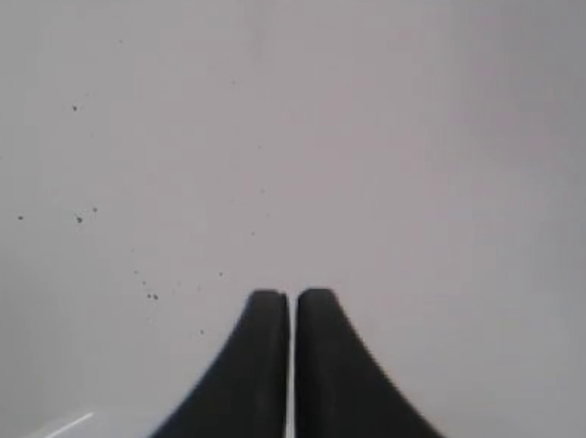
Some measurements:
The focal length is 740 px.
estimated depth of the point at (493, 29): 0.644 metres
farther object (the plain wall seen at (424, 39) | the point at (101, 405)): the point at (101, 405)
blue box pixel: not in frame
